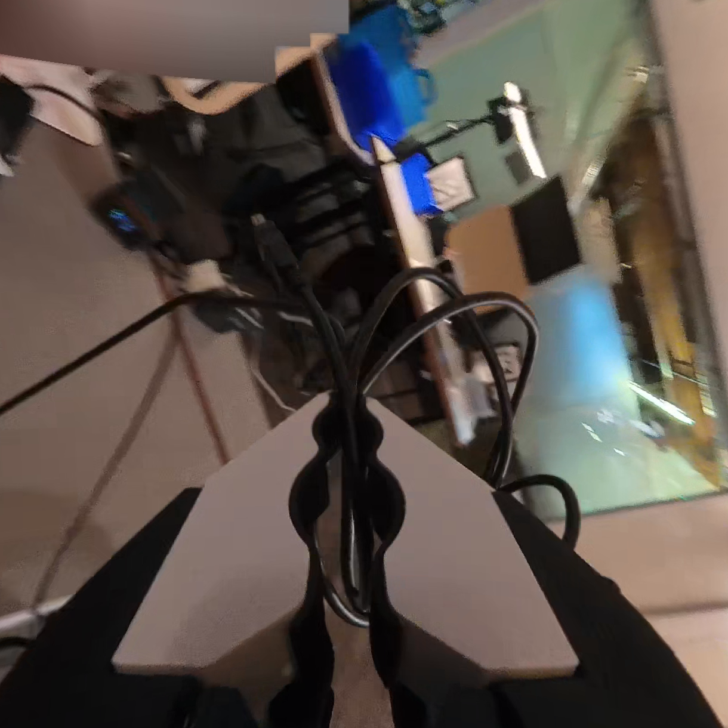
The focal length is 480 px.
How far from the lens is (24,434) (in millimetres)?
478

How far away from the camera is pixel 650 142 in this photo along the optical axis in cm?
375.5

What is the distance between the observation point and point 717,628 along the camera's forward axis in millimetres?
3651

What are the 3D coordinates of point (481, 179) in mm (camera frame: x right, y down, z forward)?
(851, -1290, 3896)

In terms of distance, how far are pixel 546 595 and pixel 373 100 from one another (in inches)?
85.30

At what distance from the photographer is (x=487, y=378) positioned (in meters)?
2.692

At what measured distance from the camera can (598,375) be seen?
12.700 ft

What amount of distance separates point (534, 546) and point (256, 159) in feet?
10.355

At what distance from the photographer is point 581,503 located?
395.6 cm

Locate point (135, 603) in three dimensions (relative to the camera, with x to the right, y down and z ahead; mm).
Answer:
(-35, 37, 66)

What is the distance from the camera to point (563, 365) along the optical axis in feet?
12.913

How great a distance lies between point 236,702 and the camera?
0.053 m

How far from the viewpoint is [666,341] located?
12.341 feet

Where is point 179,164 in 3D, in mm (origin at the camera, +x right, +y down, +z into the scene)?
(-315, -318, 868)
